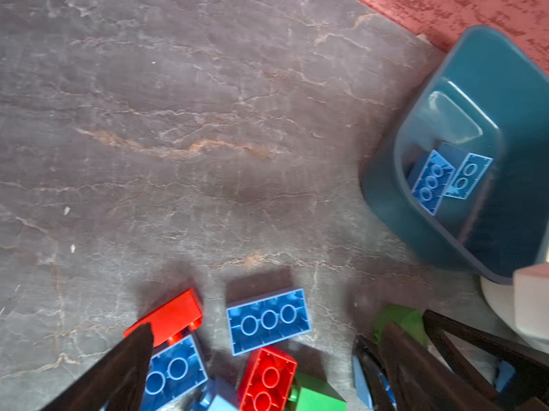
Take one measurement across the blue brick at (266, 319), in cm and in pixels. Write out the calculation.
Actual span ≈ 6.4 cm
Opposite edges: (229, 330), (307, 309)
Apparent span = sqrt((307 - 229)^2 + (330 - 309)^2) = 81 px
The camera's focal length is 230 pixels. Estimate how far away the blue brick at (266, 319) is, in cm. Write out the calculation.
Distance = focal length * actual span / apparent span = 230 * 6.4 / 81 = 18.2 cm
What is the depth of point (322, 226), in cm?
23.3
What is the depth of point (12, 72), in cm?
19.8
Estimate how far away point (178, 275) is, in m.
0.20
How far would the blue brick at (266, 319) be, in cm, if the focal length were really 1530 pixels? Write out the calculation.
Distance = focal length * actual span / apparent span = 1530 * 6.4 / 81 = 120.9 cm
